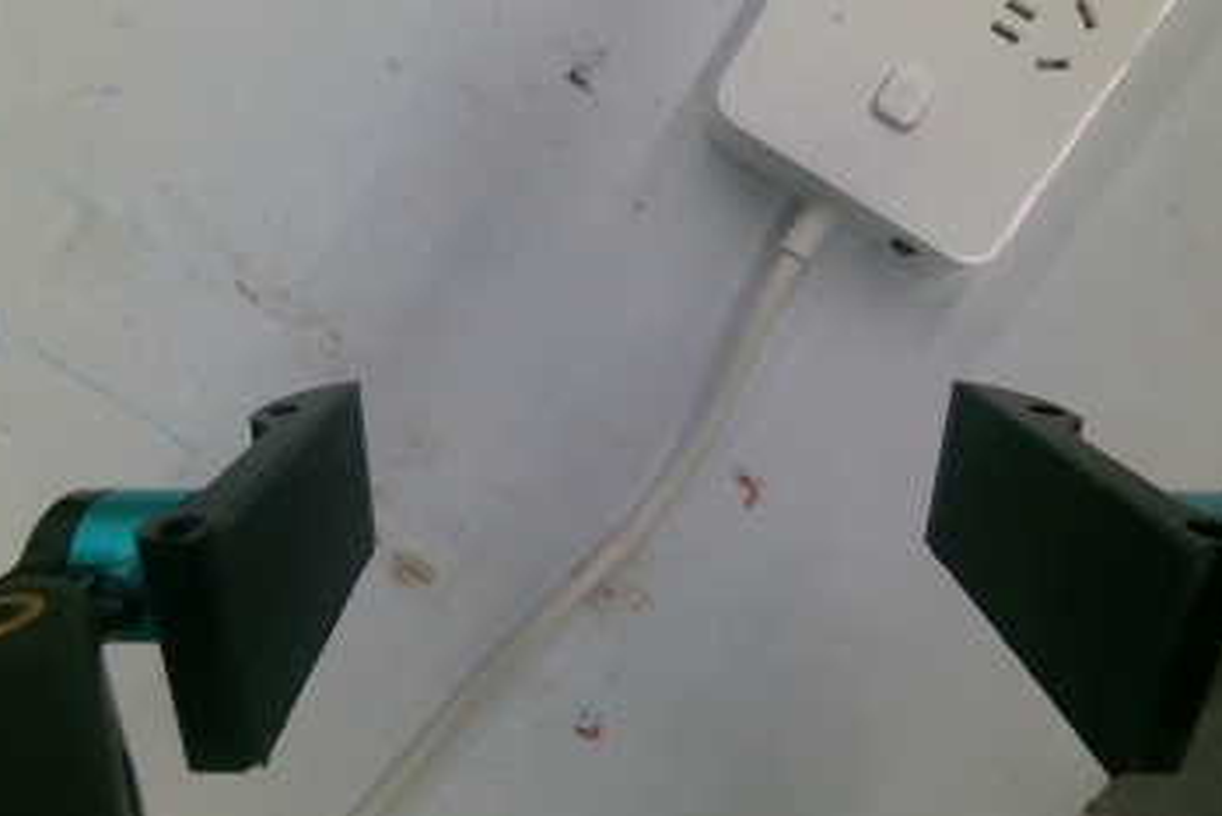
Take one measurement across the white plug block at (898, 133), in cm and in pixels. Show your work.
Real size ≈ 9.2 cm
Endpoints: (712, 133), (1080, 133)
Size in pixels = 1080 - 712 = 368 px
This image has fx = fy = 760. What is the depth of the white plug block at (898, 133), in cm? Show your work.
Depth = focal length * real size / size in pixels = 760 * 9.2 / 368 = 19.0 cm
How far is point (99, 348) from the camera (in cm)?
25.3
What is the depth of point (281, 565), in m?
0.081
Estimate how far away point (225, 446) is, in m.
0.252
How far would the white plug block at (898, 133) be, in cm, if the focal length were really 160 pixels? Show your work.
Depth = focal length * real size / size in pixels = 160 * 9.2 / 368 = 4.0 cm
